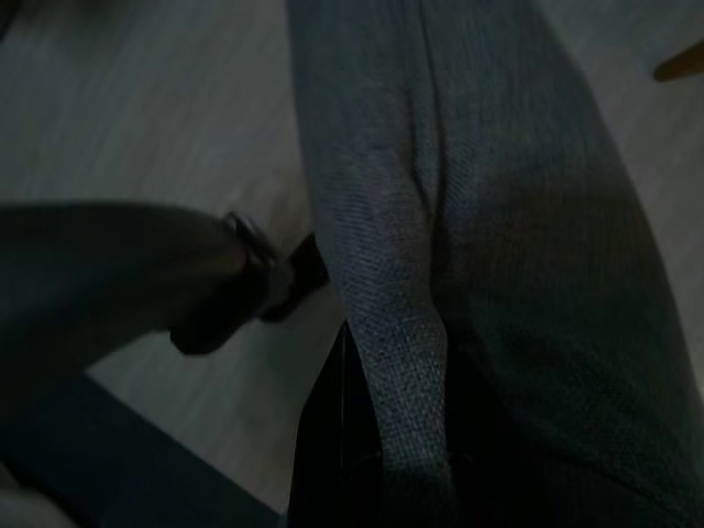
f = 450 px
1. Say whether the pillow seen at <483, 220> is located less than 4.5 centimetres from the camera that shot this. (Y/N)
N
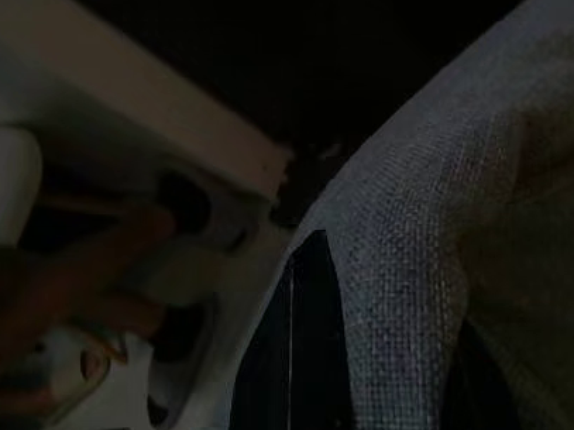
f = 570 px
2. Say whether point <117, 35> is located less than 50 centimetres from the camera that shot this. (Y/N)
N
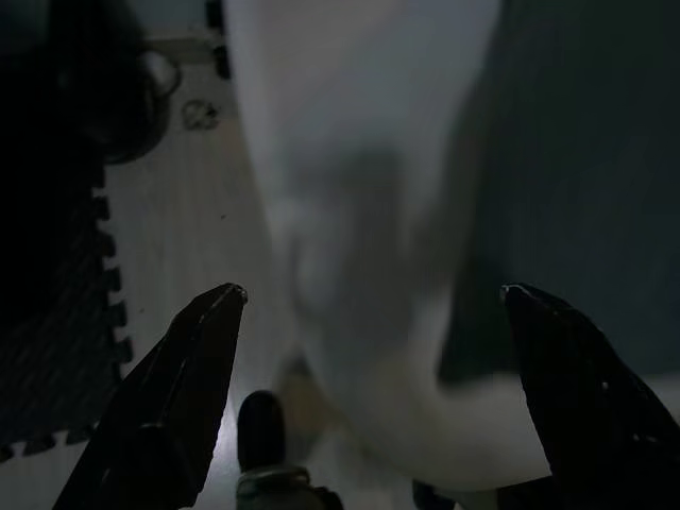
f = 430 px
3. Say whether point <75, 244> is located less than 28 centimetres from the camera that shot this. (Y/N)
N
